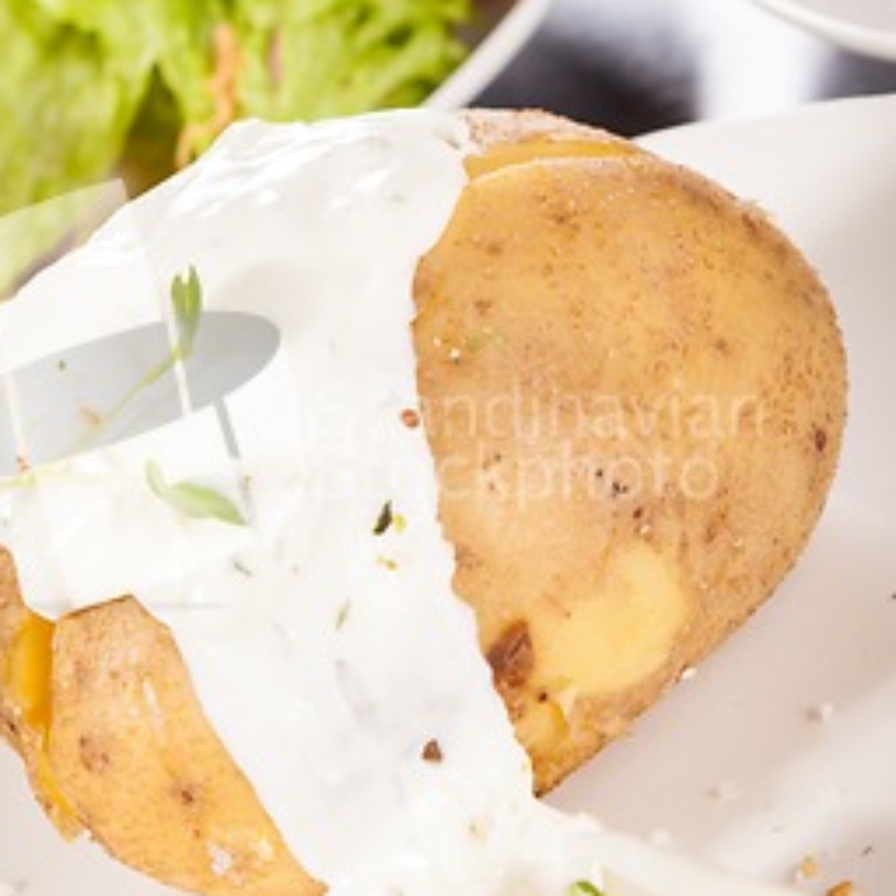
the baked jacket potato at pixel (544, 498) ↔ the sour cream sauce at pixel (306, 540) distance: 2.8 cm.
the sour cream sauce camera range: 43.9 cm.
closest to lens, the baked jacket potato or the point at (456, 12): The baked jacket potato.
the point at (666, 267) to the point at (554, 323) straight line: 1.6 cm.
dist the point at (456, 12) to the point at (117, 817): 19.4 cm.
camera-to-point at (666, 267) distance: 45.9 cm.
